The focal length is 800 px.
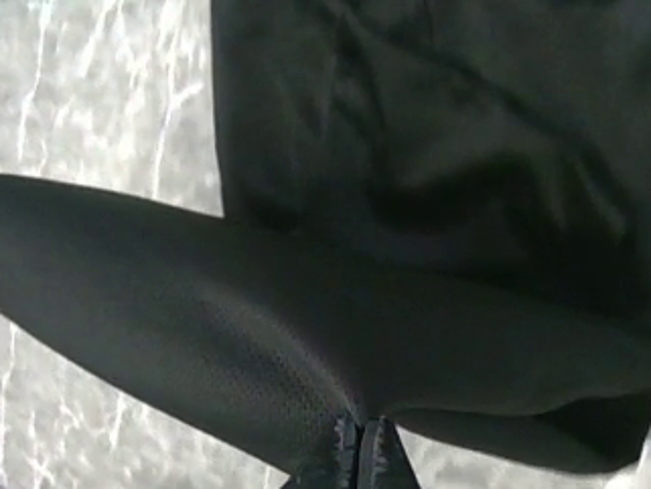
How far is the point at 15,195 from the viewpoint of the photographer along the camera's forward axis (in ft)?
0.90

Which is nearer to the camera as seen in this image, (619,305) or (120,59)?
(619,305)

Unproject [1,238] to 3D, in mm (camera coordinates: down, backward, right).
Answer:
(-1, -263, -102)

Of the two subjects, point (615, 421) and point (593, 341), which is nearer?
point (593, 341)

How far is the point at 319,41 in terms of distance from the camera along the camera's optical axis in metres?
0.35

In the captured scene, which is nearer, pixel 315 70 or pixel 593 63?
pixel 593 63

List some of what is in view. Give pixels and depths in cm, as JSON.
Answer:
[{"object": "cloth", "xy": [457, 114], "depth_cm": 30.2}]

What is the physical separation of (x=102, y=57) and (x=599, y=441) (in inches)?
13.40

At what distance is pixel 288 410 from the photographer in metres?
0.15

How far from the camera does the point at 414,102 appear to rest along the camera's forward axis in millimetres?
315

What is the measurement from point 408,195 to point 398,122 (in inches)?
1.14

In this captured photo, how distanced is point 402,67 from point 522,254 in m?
0.09

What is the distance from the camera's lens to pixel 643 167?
0.844 feet

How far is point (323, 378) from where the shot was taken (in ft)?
0.49

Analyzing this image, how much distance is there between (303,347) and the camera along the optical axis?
0.16 m

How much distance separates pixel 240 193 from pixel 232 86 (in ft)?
0.16

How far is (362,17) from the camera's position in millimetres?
328

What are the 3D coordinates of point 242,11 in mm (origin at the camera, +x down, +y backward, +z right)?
(-103, -375, -36)
